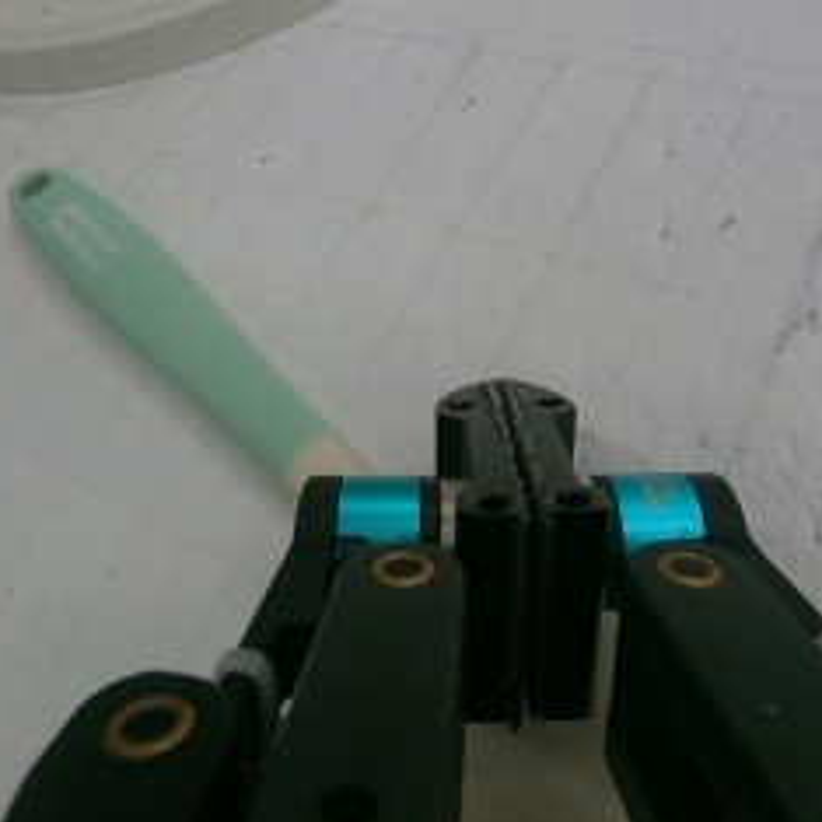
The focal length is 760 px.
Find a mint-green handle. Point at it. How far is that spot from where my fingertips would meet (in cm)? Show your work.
Where the fingertips would meet: pixel (479, 463), depth ≈ 11.2 cm
Mint-green handle: pixel (134, 285), depth ≈ 15.1 cm
Ahead = object depth − fingertip depth = 15.1 − 11.2 = 3.9 cm
Right of the fingertips ≈ -6.6 cm
Down from the fingertips ≈ -3.3 cm
Total distance = √(ahead² + right² + down²) = √(3.9² + (-6.6)² + (-3.3)²) = 8.3 cm
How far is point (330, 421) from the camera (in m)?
0.128
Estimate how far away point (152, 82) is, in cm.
18.8
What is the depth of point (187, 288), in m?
0.149
